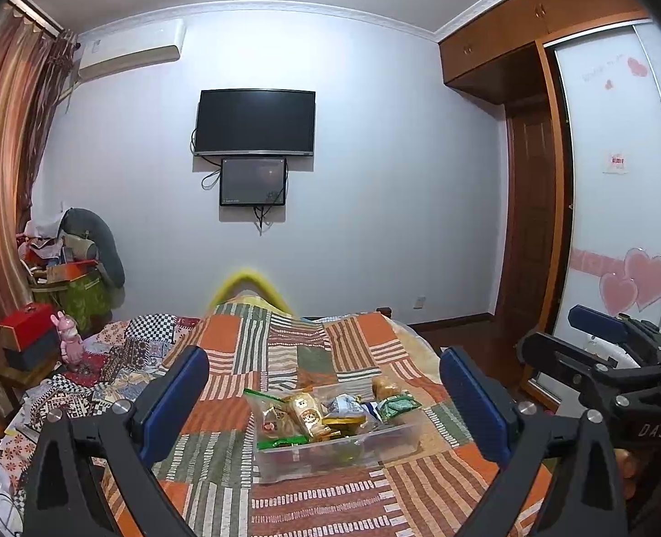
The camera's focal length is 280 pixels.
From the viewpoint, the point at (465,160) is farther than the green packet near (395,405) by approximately 1.58 meters.
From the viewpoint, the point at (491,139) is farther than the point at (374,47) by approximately 0.41 meters.
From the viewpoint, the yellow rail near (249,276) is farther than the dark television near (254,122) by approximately 0.24 meters.
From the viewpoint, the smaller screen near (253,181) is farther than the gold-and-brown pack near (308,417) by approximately 1.18 meters.
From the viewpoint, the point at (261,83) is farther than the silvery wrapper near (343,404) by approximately 1.11 meters.
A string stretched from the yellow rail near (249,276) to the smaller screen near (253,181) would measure 0.59 meters.
